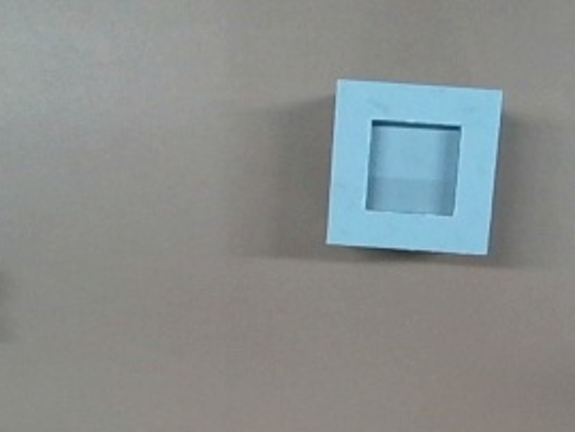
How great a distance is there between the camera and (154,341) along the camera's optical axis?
21.93 inches

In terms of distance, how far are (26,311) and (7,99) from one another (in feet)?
0.458

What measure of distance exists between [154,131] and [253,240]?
3.72 inches

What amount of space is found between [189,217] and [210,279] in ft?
0.141

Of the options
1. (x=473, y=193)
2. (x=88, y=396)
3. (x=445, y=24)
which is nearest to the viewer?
(x=473, y=193)

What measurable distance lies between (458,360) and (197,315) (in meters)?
0.177

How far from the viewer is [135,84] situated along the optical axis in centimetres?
54.9

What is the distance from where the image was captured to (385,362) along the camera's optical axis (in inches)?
21.42

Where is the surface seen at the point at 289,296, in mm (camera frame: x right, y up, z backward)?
(2, -54, -547)

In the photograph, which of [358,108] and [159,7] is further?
[159,7]

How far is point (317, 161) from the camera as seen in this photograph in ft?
1.773

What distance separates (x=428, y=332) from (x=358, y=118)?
6.43 inches

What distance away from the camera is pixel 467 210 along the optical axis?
45.7 cm

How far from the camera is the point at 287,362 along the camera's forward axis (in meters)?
0.550

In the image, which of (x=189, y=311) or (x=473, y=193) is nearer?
(x=473, y=193)

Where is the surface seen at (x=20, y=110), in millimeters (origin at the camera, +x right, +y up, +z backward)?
(-173, 67, -556)

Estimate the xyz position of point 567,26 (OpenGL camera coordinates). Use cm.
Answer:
(17.6, 11.8, -52.3)

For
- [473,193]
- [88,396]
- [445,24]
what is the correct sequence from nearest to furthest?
[473,193] < [445,24] < [88,396]

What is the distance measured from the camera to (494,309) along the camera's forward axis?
535 millimetres

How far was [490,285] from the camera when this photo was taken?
535 mm

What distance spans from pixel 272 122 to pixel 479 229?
0.159 metres

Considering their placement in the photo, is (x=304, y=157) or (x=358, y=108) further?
(x=304, y=157)

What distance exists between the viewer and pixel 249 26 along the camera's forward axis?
54.0 centimetres
